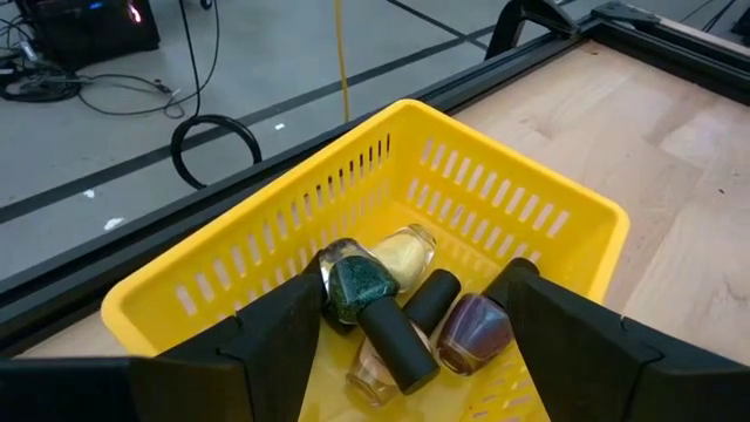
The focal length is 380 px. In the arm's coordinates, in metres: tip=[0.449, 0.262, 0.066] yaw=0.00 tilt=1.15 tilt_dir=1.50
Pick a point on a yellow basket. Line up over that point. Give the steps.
Yellow basket: at (413, 170)
Spot straight below the gripper: (398, 324)
Gap right in the image ~ 0.012 m
Gap up in the image ~ 0.092 m
Image right, in the arm's axes = (cos(yaw), sin(yaw)) = (cos(0.00), sin(0.00)) = (1.000, 0.000)
Image up, in the arm's axes = (-sin(yaw), cos(yaw)) = (0.000, 1.000)
Move = gap right * image right + gap up * image up = 0.012 * (1.000, 0.000) + 0.092 * (0.000, 1.000) = (0.012, 0.092) m
New position = tip + move = (0.449, 0.262) + (0.012, 0.092) = (0.461, 0.354) m
Length of the move = sqrt(0.012**2 + 0.092**2) = 0.093 m
Lined up already (within 0.02 m)? 0.093 >= 0.02, so no
